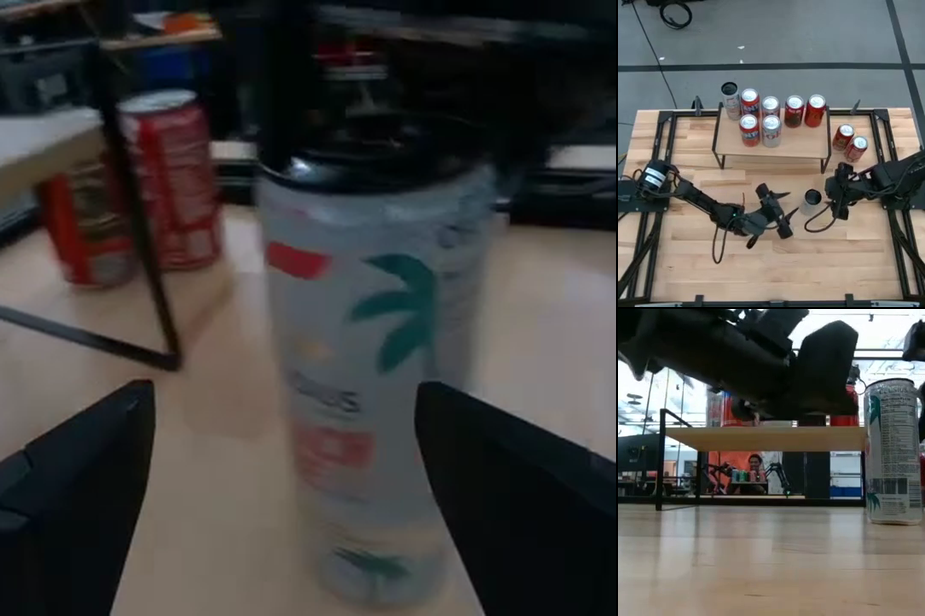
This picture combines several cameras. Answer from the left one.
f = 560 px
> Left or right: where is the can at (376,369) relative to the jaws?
Confirmed: right.
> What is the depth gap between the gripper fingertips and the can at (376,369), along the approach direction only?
I'd say 32 mm.
